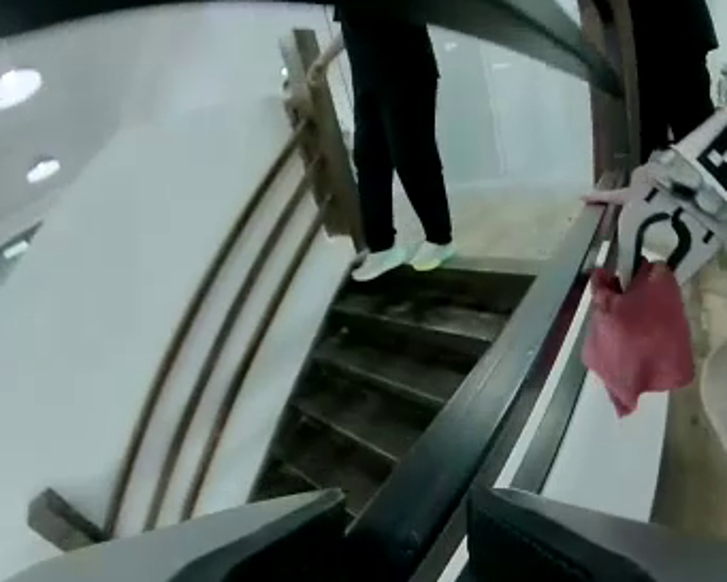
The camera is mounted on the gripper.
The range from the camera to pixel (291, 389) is 176.7 centimetres.
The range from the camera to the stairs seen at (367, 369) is 146.4 centimetres.
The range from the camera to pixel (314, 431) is 161.5 centimetres.
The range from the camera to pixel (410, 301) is 160.6 centimetres.
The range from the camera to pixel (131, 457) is 123.0 centimetres.
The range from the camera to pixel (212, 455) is 149.2 centimetres.
